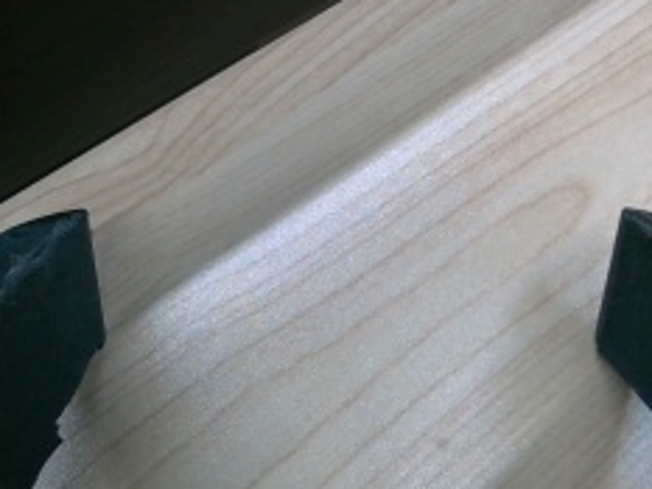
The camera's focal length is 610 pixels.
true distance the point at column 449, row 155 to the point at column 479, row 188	0.9 cm
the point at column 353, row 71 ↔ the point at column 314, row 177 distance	2.6 cm
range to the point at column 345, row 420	9.5 cm
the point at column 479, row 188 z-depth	11.3 cm
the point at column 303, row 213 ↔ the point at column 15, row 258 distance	5.0 cm
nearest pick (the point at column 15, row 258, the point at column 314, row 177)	the point at column 15, row 258
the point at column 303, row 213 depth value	11.0 cm
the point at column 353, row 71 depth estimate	12.4 cm
